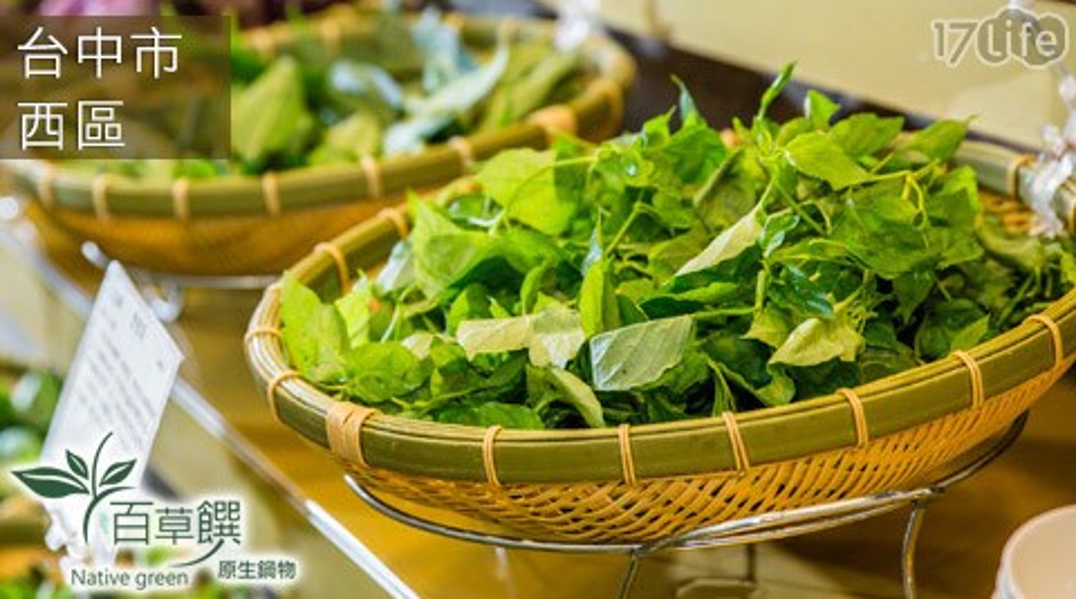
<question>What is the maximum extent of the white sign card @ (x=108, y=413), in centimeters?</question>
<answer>Around 14.1 centimeters long.</answer>
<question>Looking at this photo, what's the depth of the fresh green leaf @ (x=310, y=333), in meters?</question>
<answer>Depth: 1.122 meters.</answer>
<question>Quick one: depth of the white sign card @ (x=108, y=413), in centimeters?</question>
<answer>Looks like 118.0 centimeters.</answer>
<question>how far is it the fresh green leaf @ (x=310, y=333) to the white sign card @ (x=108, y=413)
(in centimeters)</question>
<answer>Straight line: 12.9 centimeters.</answer>
